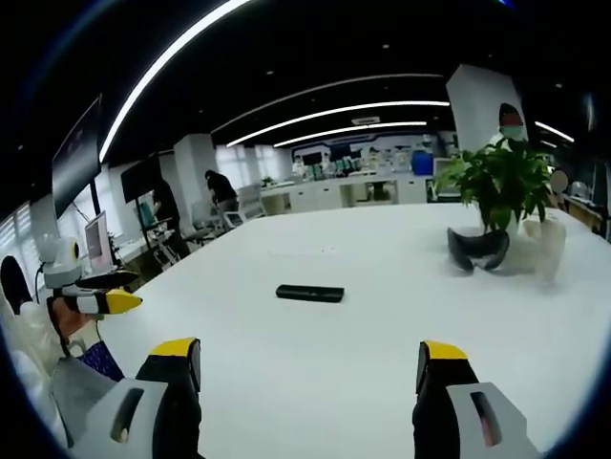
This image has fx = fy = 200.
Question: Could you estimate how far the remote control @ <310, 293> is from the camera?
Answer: 40.8 cm.

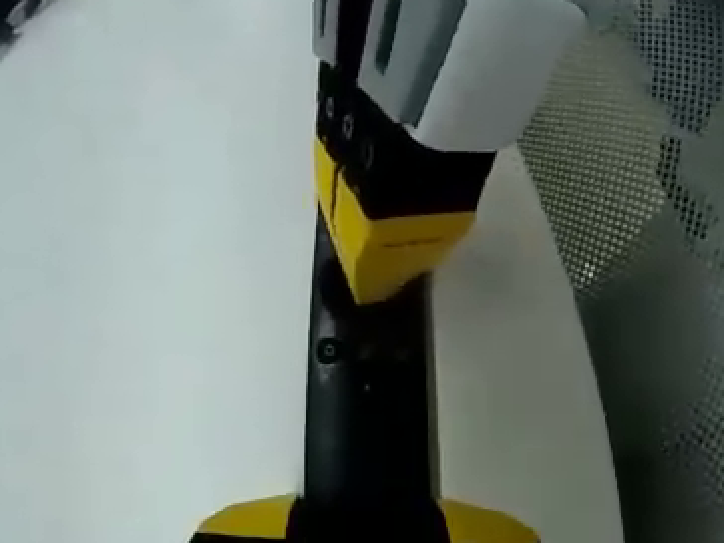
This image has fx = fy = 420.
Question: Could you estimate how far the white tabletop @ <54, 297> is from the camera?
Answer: 15.4 cm.

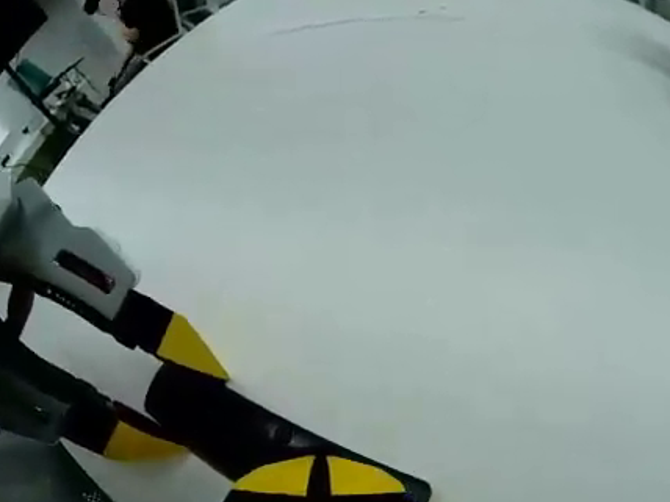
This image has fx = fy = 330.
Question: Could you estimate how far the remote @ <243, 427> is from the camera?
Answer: 12.9 cm.

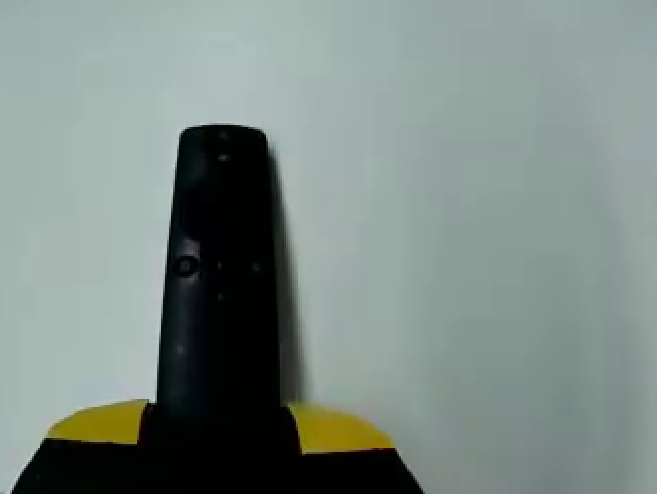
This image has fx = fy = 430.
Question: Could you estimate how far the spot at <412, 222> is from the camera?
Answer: 17.1 cm.

